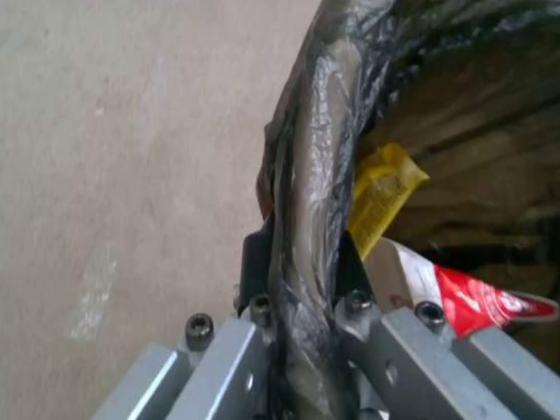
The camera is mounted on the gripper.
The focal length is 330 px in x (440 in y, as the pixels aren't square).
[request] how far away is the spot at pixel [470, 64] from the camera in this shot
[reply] Approximately 161 mm.
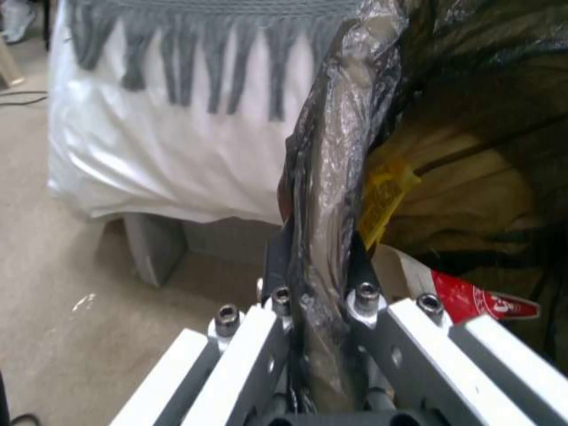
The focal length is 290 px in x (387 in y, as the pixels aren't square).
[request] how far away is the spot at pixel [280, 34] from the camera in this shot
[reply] Approximately 355 mm.
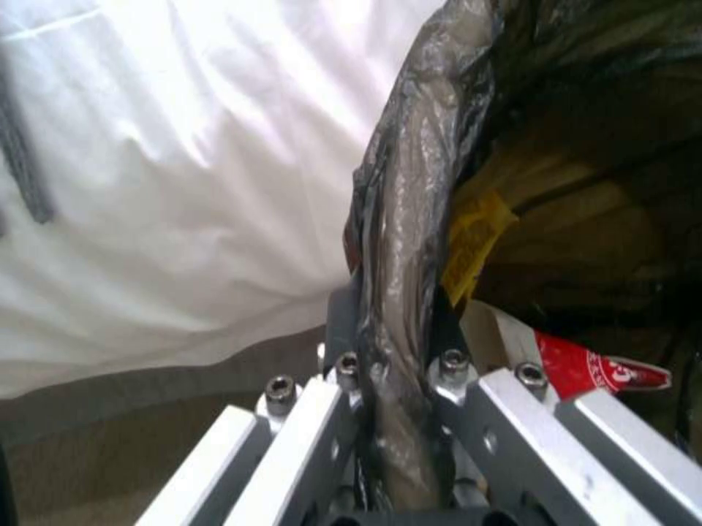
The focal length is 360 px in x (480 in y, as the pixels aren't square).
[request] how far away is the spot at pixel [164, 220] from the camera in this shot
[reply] Approximately 285 mm.
